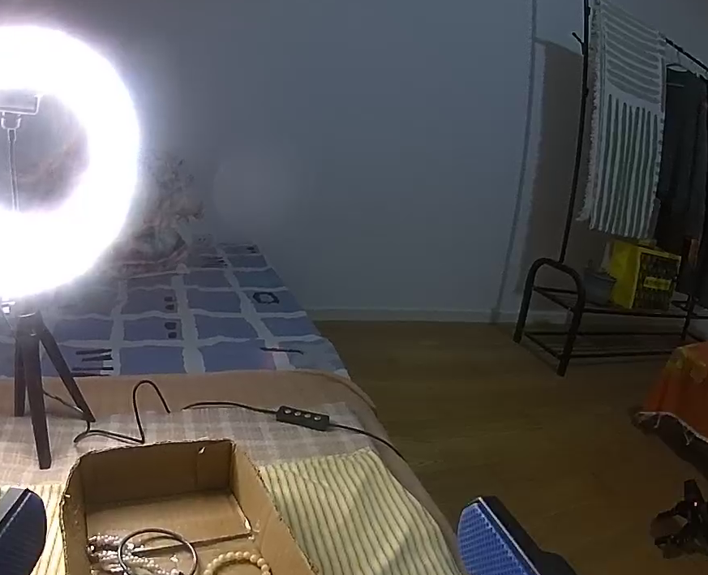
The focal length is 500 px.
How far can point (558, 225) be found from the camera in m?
2.306

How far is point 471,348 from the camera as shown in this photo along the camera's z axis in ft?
6.415

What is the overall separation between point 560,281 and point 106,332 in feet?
6.342

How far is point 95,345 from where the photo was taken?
2.693ft

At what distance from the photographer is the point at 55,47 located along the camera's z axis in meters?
0.390

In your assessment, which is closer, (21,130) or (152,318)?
(21,130)

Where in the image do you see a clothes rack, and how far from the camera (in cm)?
(642, 171), 186.9 cm

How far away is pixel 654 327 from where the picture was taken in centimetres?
254.7

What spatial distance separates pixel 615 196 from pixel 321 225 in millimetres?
1231

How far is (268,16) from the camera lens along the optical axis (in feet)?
5.350

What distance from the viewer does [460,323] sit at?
7.350 feet

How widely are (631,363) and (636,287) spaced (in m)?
0.348

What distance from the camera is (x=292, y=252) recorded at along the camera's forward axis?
192.7 centimetres

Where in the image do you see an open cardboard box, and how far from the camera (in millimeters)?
(285,538), 367 millimeters

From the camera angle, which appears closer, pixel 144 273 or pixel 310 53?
pixel 144 273

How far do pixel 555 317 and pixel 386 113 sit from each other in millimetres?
1293

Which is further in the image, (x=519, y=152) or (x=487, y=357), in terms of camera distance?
(x=519, y=152)

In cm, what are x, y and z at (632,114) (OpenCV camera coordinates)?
(119.3, -73.6, 177.3)

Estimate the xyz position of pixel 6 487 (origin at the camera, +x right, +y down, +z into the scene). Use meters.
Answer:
(-0.356, 0.204, 0.395)

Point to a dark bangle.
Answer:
(160,558)
